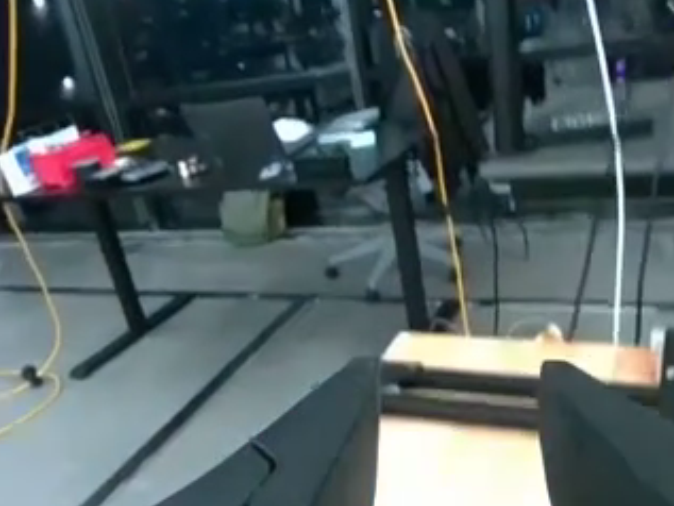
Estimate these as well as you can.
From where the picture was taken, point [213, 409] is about 242.3cm away.
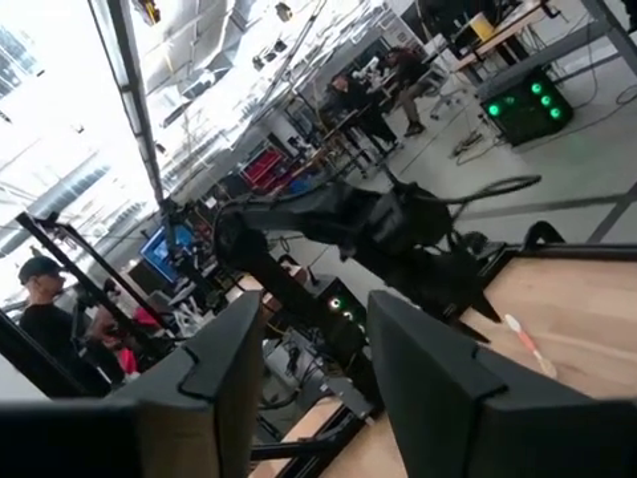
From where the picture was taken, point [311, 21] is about 509.1cm away.
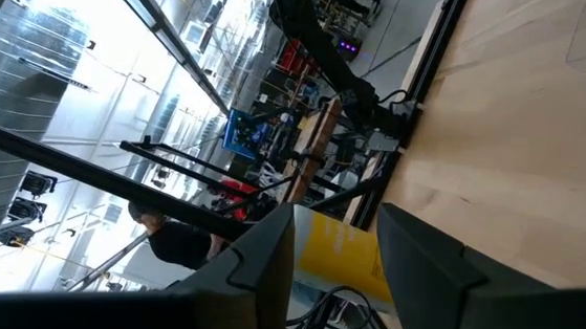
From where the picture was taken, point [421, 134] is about 69.3cm away.
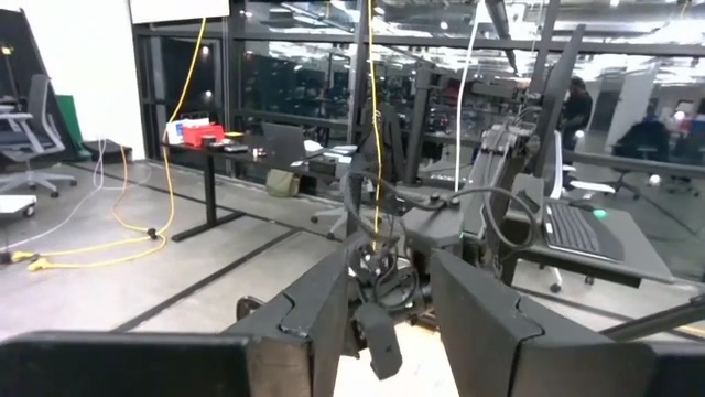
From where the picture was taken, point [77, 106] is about 441.0cm away.
